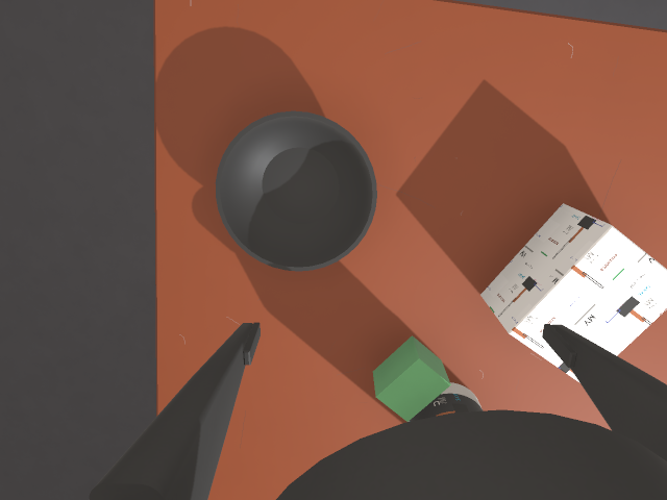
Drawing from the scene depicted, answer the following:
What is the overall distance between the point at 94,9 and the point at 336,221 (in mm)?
853

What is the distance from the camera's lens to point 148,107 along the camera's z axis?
915 millimetres

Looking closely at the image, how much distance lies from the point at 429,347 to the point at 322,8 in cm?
26.2

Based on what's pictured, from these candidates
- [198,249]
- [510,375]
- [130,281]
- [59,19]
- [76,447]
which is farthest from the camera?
[76,447]

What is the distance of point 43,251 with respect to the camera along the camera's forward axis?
3.356ft

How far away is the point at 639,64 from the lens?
28.6 cm

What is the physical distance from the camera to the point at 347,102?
11.68 inches

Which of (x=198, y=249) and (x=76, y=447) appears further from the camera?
(x=76, y=447)

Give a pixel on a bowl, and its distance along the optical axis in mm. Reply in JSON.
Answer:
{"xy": [296, 191], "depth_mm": 313}

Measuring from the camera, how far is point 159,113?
301mm

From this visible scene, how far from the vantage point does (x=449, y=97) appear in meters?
0.294

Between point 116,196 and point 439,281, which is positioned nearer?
point 439,281

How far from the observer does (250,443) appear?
0.391 meters

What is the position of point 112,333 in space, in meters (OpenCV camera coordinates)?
(-0.557, 0.211, 1.091)

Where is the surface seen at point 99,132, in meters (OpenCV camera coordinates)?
(-0.503, -0.252, 0.934)

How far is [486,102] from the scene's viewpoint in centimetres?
29.5

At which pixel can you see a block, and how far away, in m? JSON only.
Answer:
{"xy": [410, 379], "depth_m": 0.327}

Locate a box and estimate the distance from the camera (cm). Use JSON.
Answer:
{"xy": [578, 285], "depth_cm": 27.1}

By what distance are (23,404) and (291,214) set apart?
1.246 m

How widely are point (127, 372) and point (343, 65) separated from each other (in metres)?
1.090
